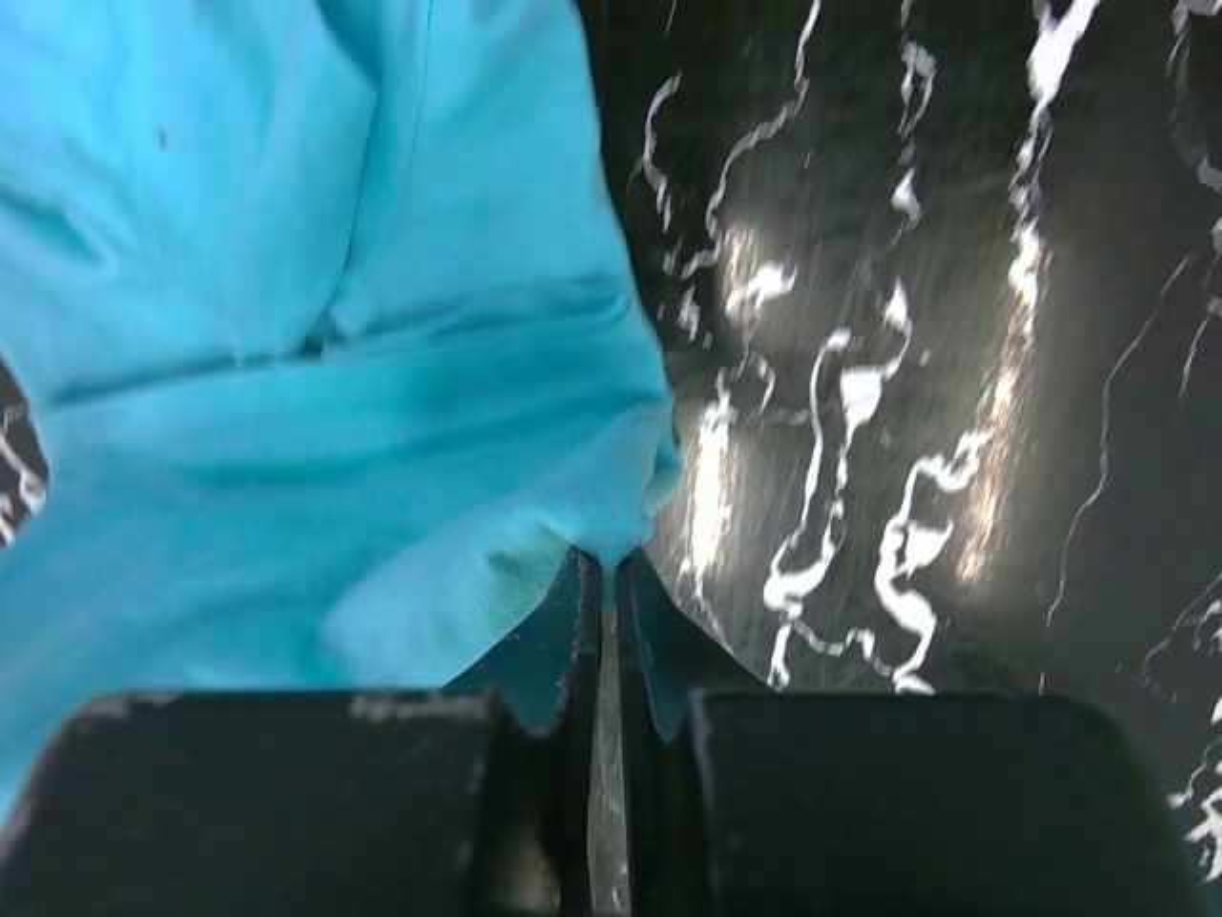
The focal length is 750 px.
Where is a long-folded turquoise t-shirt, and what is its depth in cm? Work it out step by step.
Position in the image: (329, 344)
Edge pixels: (31, 409), (669, 409)
Size in pixels = 669 − 31 = 638 px
True size ≈ 22.1 cm
Depth = focal length × true size ÷ size in pixels = 750 × 22.1 ÷ 638 = 26.0 cm
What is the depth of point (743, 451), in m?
0.256
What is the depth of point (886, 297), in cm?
23.4
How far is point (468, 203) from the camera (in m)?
0.222
